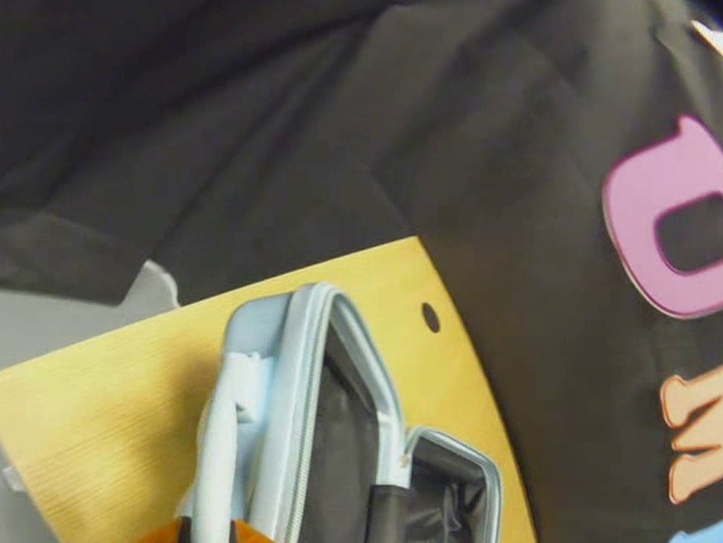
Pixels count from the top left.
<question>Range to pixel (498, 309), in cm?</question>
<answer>75.7</answer>
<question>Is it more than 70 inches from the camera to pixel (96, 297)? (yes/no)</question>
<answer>no</answer>
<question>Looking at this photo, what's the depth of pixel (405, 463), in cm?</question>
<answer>33.0</answer>
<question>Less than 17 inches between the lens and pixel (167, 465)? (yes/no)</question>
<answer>yes</answer>
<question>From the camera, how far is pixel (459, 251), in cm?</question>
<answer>78.1</answer>
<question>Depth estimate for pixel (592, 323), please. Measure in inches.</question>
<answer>25.6</answer>
